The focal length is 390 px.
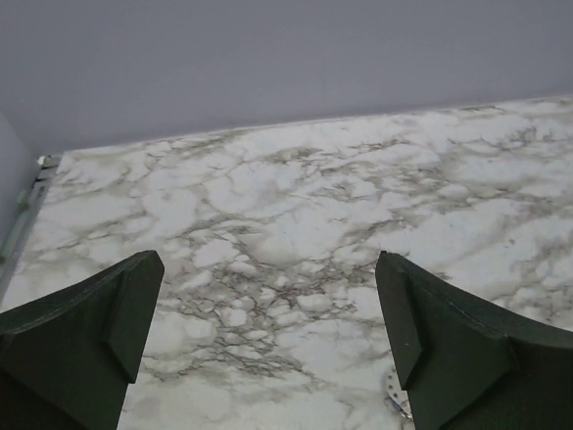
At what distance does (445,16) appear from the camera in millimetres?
566

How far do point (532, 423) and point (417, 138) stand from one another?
60.9 cm

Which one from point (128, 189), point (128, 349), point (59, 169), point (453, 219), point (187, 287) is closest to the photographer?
point (128, 349)

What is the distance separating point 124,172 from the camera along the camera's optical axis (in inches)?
23.99

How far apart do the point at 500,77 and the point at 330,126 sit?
30.6cm

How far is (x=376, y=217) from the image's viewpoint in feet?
1.715

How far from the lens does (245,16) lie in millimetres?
538

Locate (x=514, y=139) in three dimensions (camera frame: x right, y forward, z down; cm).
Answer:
(36.7, 61.2, -12.1)

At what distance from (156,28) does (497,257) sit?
21.62 inches

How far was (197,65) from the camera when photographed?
0.585 m

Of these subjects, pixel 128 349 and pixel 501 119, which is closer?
pixel 128 349

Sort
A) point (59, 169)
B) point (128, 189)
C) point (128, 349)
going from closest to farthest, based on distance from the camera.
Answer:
1. point (128, 349)
2. point (128, 189)
3. point (59, 169)

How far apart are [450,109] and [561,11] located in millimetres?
203

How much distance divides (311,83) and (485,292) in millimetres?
405

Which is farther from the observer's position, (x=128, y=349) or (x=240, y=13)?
(x=240, y=13)

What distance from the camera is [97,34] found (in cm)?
53.4

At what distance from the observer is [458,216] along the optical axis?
0.515 meters

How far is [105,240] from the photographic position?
1.715 feet

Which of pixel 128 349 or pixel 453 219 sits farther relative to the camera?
pixel 453 219

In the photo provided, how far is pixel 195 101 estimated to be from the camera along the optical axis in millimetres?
632

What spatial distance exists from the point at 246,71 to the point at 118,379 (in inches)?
22.13

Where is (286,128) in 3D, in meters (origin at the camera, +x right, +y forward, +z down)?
(0.000, 0.659, -0.148)

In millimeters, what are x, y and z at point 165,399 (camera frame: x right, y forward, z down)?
(-123, 386, 186)
